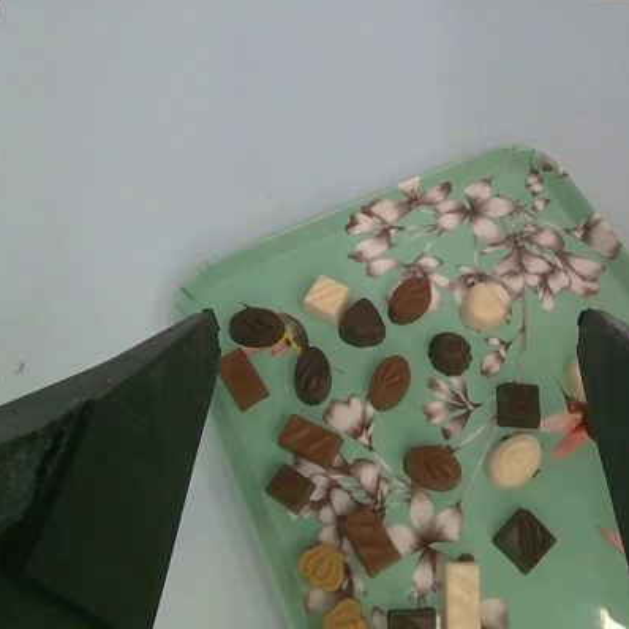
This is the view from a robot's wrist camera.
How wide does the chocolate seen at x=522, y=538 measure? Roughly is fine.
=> The estimated width of the chocolate seen at x=522, y=538 is 3 centimetres.
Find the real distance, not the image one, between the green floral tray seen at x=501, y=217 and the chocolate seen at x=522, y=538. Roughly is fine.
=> The distance of the green floral tray seen at x=501, y=217 from the chocolate seen at x=522, y=538 is about 22 centimetres.
